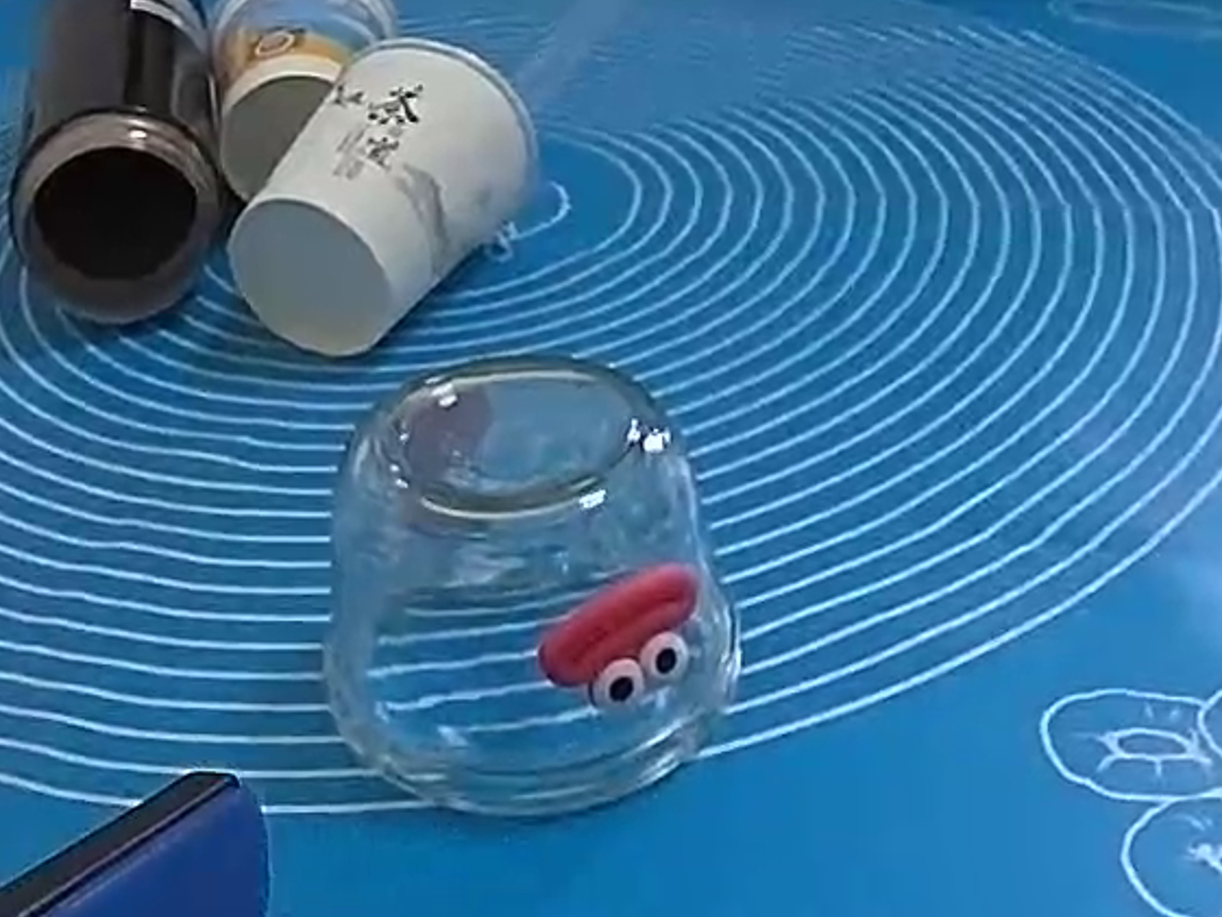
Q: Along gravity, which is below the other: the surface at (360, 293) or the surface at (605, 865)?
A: the surface at (605, 865)
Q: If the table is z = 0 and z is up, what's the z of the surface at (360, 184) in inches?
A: 1.9 inches
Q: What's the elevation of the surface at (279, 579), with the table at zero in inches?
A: 0.0 inches
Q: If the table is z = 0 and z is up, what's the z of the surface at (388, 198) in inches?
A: 1.7 inches
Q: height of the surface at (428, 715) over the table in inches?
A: 0.8 inches
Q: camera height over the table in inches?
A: 8.6 inches
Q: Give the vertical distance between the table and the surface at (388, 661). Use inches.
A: 1.2 inches
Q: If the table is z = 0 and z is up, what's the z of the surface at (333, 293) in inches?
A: 0.8 inches
